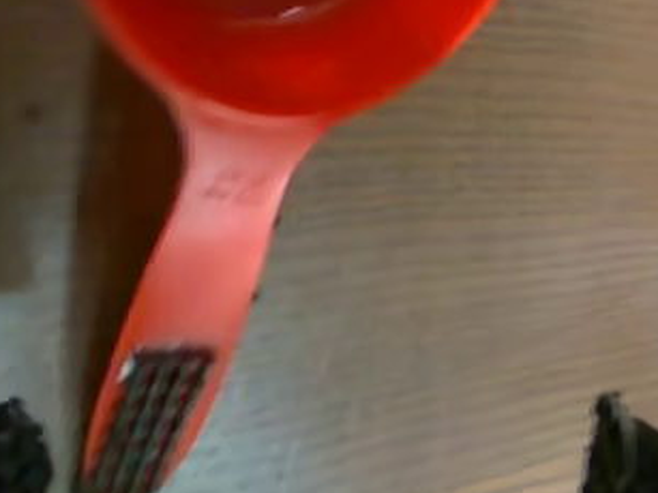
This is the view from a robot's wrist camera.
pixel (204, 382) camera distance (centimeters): 13
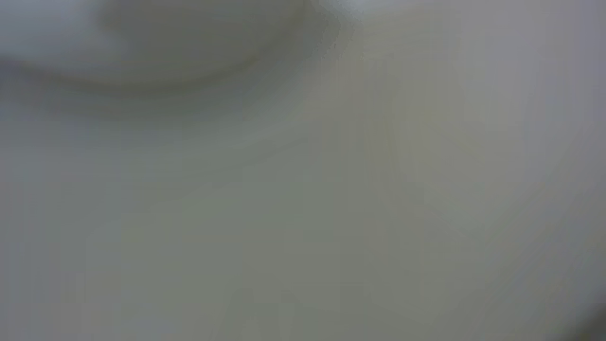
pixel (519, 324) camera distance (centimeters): 14
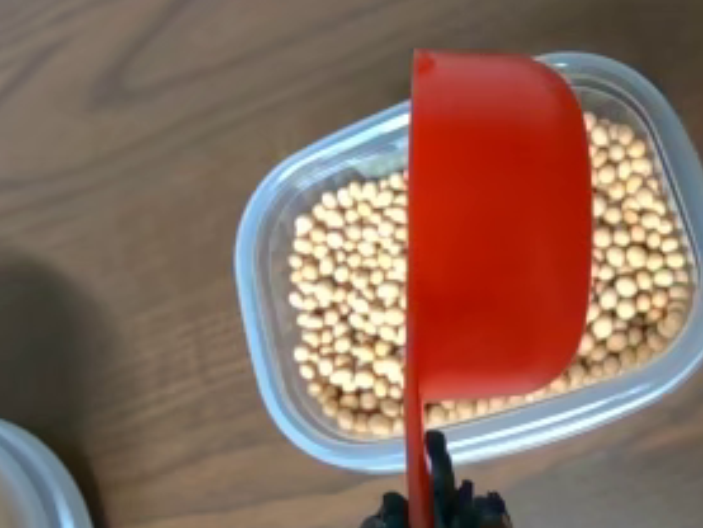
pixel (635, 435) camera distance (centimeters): 30
